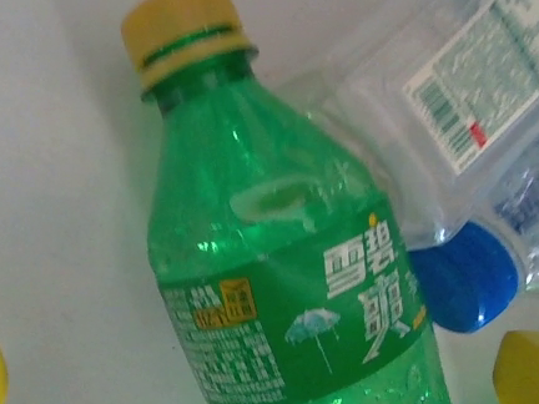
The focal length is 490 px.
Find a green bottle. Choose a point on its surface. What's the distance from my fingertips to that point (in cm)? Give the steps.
Where the fingertips would meet: pixel (248, 358), depth ≈ 9.4 cm
Green bottle: pixel (277, 252), depth ≈ 9.8 cm
Forward = object depth − fingertip depth = 9.8 − 9.4 = 0.4 cm
Right of the fingertips ≈ 0.6 cm
Down from the fingertips ≈ -2.0 cm
Distance = √(forward² + right² + down²) = √(0.4² + 0.6² + (-2.0)²) = 2.1 cm
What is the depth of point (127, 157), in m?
0.144
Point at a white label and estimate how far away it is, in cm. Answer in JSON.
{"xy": [487, 76], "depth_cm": 12.2}
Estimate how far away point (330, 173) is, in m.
0.107
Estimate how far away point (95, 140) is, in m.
0.141
